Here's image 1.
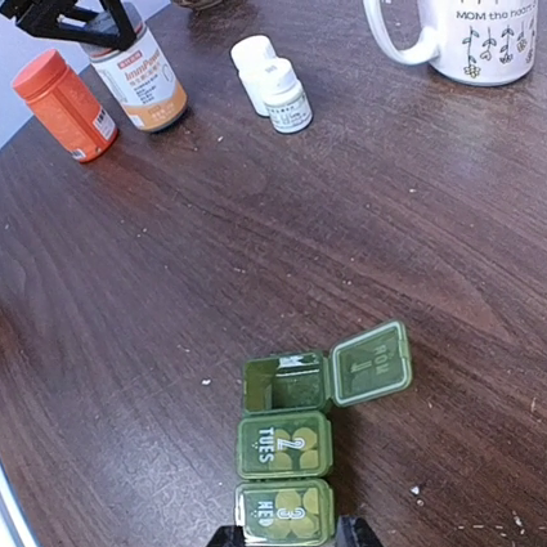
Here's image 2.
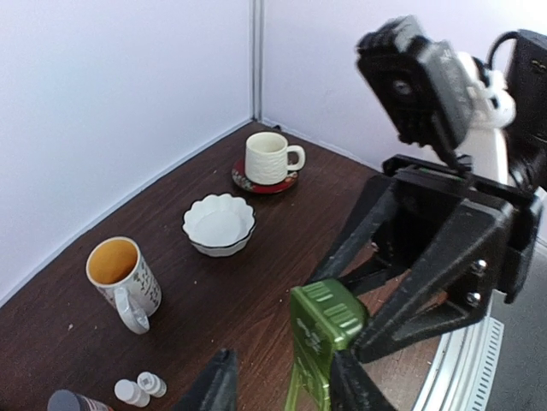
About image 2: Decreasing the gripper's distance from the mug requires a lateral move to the left.
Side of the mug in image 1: right.
